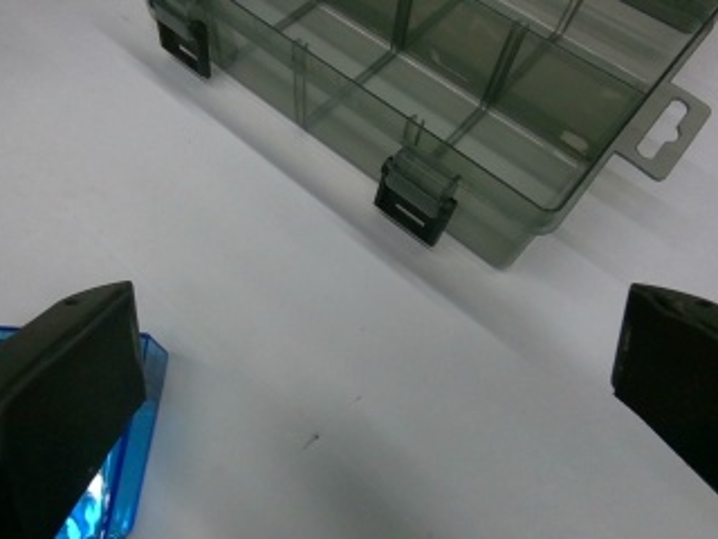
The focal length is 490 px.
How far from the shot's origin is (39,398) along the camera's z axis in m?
0.058

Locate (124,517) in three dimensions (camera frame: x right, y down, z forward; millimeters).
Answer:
(-63, 66, 127)

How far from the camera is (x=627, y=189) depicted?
19.8 centimetres

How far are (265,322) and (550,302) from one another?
0.099m

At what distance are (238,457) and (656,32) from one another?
237mm

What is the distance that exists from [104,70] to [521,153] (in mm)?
179

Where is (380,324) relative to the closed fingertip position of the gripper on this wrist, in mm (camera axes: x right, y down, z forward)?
(4, 12, 52)

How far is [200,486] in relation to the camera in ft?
0.454

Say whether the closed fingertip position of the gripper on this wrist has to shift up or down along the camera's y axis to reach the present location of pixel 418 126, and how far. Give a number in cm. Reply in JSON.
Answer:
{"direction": "up", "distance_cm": 4.9}

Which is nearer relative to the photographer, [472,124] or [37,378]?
[37,378]

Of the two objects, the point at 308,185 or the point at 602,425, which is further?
the point at 308,185

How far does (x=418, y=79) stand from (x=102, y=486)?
189 millimetres

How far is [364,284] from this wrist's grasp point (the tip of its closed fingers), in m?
0.058

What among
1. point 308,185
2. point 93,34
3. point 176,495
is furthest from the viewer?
point 93,34

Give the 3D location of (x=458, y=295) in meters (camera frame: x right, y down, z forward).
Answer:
(0.034, 0.009, 0.172)

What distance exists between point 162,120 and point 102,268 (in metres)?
0.068

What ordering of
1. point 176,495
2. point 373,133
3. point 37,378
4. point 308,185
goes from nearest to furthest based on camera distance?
point 37,378 < point 176,495 < point 373,133 < point 308,185

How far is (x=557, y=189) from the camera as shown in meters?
0.194

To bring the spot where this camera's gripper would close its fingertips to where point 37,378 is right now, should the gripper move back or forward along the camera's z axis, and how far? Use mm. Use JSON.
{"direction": "back", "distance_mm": 55}

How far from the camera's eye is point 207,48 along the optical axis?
0.190 metres

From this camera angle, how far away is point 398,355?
6.32 inches

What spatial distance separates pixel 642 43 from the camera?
0.223 m

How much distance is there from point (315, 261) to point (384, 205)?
3.2 centimetres

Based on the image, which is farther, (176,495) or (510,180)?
(510,180)

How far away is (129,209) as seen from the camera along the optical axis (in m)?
0.175

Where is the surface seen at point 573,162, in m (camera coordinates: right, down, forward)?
(0.086, -0.043, 0.199)

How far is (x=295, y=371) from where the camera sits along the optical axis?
0.155m
